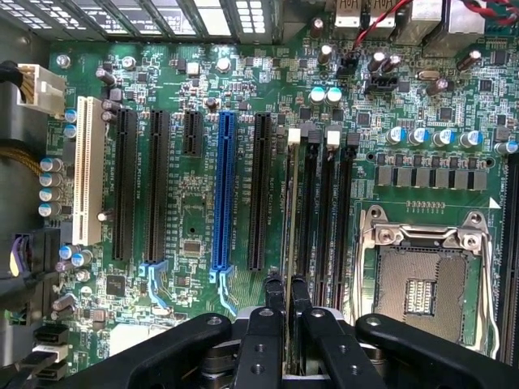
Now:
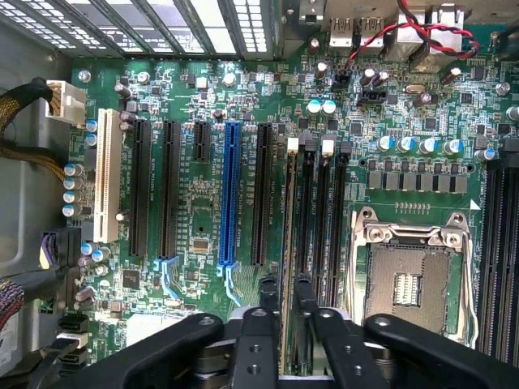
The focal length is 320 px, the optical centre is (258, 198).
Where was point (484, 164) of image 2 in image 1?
[505, 158]
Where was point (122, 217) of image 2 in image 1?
[104, 217]
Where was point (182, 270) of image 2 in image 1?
[172, 275]
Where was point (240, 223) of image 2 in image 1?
[235, 223]
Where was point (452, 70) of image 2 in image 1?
[472, 54]
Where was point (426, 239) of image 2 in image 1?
[440, 241]
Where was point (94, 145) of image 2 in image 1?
[73, 137]
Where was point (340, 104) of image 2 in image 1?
[346, 92]
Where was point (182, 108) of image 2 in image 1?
[172, 96]
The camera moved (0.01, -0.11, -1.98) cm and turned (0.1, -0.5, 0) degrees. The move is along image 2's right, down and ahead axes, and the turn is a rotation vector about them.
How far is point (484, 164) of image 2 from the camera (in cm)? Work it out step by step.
Same point in image 1: (505, 158)
Lens distortion: small
Without the rotation = (505, 158) rotated by (-0.1, 0.5, 0) degrees = (509, 158)
Shift in x = 509 - 484 = 25 px
Pixels from centre = 509 - 258 = 251 px
Depth = (focal length * move right - pixels from centre * move ahead) / shift = (320 * 0.01 - 251 * (-1.98)) / 25 = (3.2 - (-496.98)) / 25 = 500.18 / 25 = 20.0 cm
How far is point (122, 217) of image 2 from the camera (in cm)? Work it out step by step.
Same point in image 1: (104, 217)
Lens distortion: small
Without the rotation = (104, 217) rotated by (-0.1, 0.5, 0) degrees = (107, 217)
Shift in x = 107 - 122 = -15 px
Pixels from centre = 107 - 258 = -151 px
Depth = (focal length * move right - pixels from centre * move ahead) / shift = (320 * 0.01 - (-151) * (-1.98)) / (-15) = (3.2 - 298.98) / (-15) = -295.78 / (-15) = 19.7 cm
